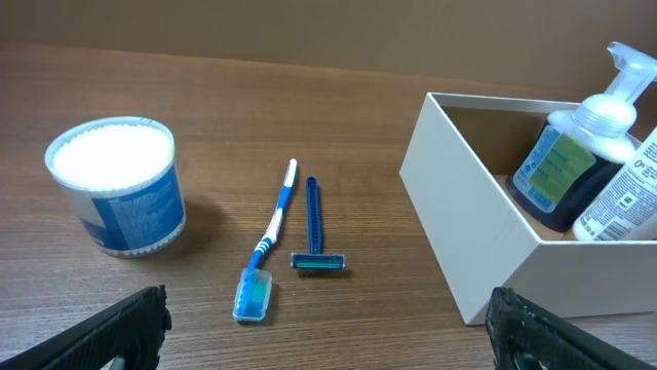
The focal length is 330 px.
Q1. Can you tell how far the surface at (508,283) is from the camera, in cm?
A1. 21.6 centimetres

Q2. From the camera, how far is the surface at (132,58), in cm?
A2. 52.7 centimetres

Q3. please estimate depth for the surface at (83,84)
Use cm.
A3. 45.0 centimetres

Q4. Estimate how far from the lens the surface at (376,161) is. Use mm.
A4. 403 millimetres

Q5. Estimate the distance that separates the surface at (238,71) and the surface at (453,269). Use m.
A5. 0.443 metres

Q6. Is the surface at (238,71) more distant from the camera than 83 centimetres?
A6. No

